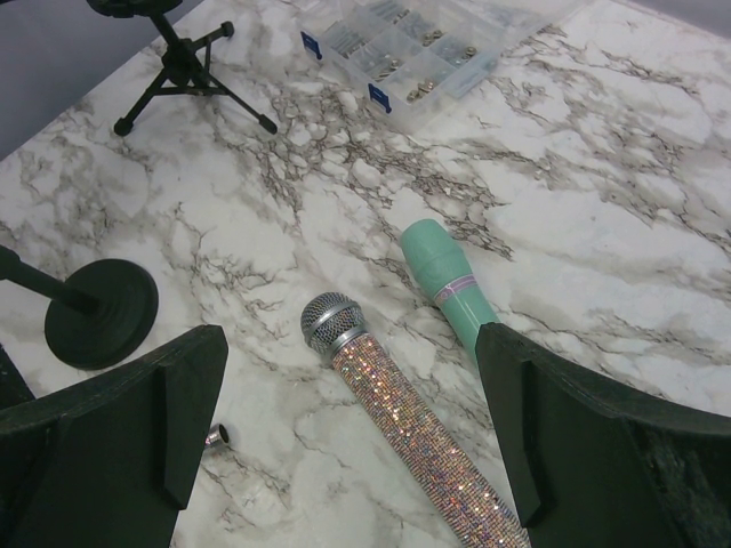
Would the stand located at (x=103, y=311) be left of centre in a horizontally flipped copy of this image?
no
From the camera's perspective, if the gripper moves sideways to knock the teal microphone located at (x=435, y=257) aside, is the gripper side closest to the teal microphone located at (x=435, y=257) its left or right?
right
